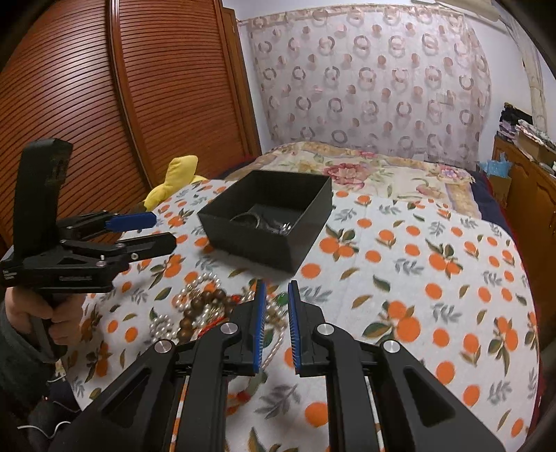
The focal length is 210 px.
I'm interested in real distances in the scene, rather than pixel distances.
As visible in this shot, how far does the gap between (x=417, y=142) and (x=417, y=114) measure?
0.857ft

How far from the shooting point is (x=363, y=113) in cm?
162.2

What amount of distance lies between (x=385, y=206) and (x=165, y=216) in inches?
15.68

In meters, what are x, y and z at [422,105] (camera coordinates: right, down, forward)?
(1.265, -1.122, 1.281)

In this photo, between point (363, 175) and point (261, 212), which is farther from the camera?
point (363, 175)

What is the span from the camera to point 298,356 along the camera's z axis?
0.069 metres

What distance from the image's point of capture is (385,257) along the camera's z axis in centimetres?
22.1

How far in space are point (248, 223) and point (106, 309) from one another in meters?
0.247

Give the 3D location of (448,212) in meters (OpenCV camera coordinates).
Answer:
(0.272, -0.036, 0.257)

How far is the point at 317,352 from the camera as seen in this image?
70 millimetres

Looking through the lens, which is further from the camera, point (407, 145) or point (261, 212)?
point (407, 145)

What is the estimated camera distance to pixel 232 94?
42.94 inches

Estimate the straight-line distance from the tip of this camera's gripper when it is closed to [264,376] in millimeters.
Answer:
80

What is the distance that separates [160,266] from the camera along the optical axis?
0.271 m

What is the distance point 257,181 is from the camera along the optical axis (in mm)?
329

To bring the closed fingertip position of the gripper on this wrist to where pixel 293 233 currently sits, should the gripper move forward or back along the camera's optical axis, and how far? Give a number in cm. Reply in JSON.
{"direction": "forward", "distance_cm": 6.8}

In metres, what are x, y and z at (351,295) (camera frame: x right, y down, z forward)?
(0.073, 0.059, 0.193)

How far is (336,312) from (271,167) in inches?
40.95

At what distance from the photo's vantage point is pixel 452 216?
0.815ft

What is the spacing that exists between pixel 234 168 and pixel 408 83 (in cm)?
165.2

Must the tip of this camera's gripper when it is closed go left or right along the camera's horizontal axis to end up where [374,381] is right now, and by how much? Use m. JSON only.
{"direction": "right", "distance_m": 0.034}

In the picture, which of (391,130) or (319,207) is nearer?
(319,207)

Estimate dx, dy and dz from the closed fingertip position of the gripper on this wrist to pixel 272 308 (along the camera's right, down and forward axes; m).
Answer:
(-0.004, 0.029, 0.052)

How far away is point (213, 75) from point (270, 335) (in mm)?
1287

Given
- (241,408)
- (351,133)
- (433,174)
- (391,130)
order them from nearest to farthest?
(241,408), (433,174), (391,130), (351,133)

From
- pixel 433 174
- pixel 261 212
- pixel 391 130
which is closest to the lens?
pixel 261 212

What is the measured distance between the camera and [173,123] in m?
0.819
